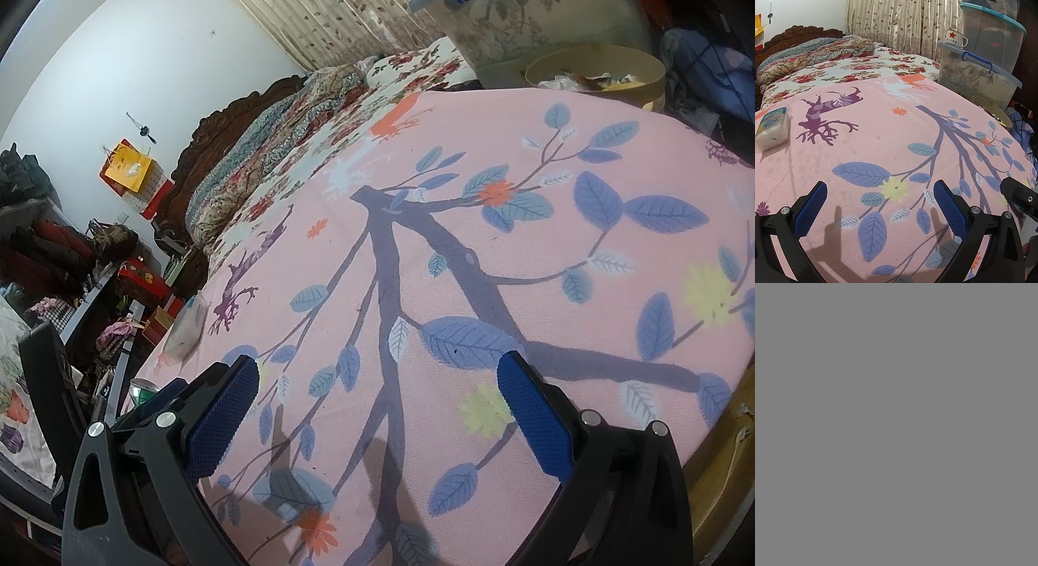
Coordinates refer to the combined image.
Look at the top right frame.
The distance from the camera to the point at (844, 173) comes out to 0.153 m.
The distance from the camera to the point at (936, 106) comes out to 0.329 m.
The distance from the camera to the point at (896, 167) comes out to 0.173 m.
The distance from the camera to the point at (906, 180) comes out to 0.161 m.
